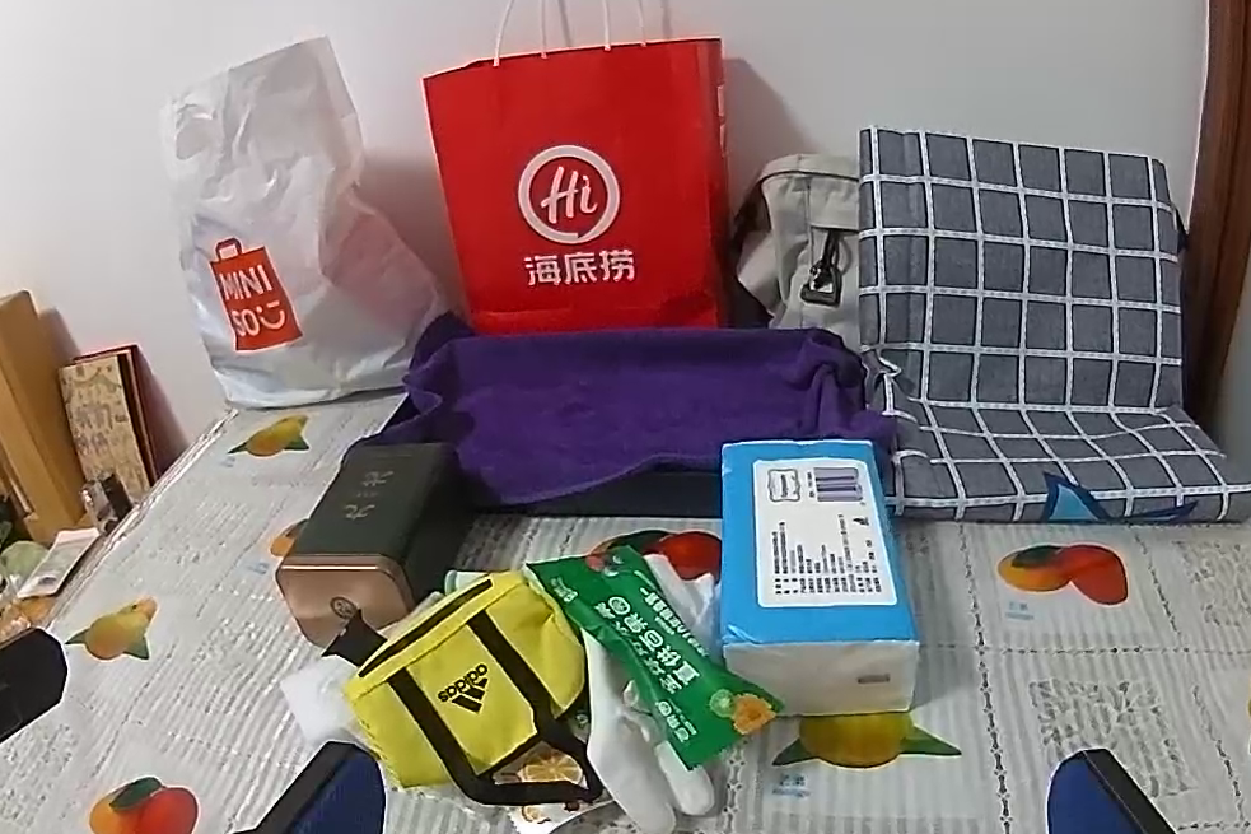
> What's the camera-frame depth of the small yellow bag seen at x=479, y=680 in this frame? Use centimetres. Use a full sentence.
From the viewpoint of this photo, the small yellow bag seen at x=479, y=680 is 34 cm away.
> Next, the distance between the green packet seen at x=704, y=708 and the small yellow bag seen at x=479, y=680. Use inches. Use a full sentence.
The vector from the green packet seen at x=704, y=708 to the small yellow bag seen at x=479, y=680 has a length of 4 in.
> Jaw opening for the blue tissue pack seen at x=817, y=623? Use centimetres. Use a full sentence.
The true width of the blue tissue pack seen at x=817, y=623 is 9 cm.
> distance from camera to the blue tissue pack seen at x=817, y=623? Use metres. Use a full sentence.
The camera sees the blue tissue pack seen at x=817, y=623 at a depth of 0.35 m.
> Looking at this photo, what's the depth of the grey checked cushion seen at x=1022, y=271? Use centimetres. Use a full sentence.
Relative to the camera, the grey checked cushion seen at x=1022, y=271 sits at a depth of 54 cm.
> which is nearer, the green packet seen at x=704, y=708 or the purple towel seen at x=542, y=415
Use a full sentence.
Of the two, the green packet seen at x=704, y=708 and the purple towel seen at x=542, y=415, the one nearest the camera is the green packet.
